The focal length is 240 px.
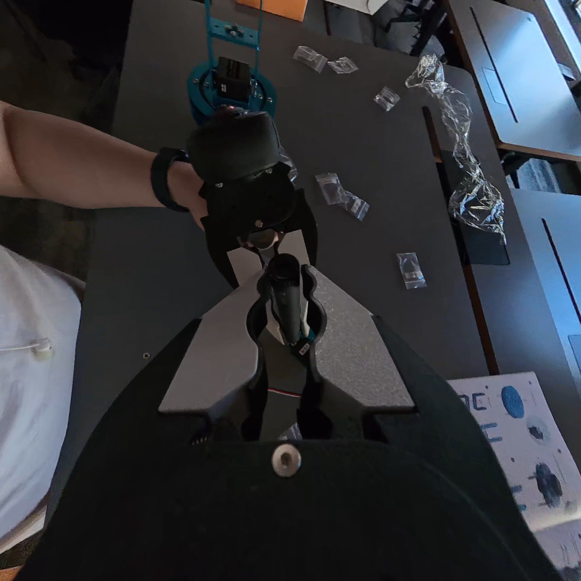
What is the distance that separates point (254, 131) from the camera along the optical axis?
4.41 inches

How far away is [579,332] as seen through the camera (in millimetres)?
1001

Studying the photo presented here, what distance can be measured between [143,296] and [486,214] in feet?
2.05

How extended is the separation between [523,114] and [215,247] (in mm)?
1957

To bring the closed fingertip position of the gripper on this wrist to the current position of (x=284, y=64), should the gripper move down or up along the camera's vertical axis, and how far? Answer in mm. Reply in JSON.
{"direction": "up", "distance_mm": 430}

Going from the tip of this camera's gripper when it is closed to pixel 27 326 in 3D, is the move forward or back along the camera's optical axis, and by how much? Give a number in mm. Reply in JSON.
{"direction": "forward", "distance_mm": 88}

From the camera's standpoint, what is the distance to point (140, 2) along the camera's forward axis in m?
0.44

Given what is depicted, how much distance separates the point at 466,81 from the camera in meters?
0.60

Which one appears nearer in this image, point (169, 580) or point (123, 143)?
point (169, 580)

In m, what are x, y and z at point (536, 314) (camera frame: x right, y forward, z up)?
(0.451, 0.447, -0.045)

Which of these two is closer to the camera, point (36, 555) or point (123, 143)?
point (36, 555)

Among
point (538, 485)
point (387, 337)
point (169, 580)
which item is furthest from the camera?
point (538, 485)

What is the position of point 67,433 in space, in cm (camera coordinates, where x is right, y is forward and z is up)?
(-23.8, 26.0, -15.3)

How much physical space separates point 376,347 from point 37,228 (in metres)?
1.79

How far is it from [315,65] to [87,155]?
0.48 meters

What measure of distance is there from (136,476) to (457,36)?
7.398 feet

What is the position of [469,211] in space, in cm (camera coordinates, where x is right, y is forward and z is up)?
(35.0, 47.8, 15.5)

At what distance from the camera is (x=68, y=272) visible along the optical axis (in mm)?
1216

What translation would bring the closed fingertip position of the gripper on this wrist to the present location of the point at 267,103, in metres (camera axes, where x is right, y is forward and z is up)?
(-0.032, 0.191, 0.251)

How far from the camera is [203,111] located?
1.042 feet

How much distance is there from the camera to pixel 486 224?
47.6 centimetres

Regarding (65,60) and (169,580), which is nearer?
(169,580)

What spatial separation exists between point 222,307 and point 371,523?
0.261ft

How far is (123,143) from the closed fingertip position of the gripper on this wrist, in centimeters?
24.4

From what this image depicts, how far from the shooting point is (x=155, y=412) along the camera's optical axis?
0.06 m

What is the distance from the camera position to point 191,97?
1.048 ft

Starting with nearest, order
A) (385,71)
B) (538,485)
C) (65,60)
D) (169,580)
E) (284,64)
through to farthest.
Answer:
(169,580) → (538,485) → (284,64) → (385,71) → (65,60)
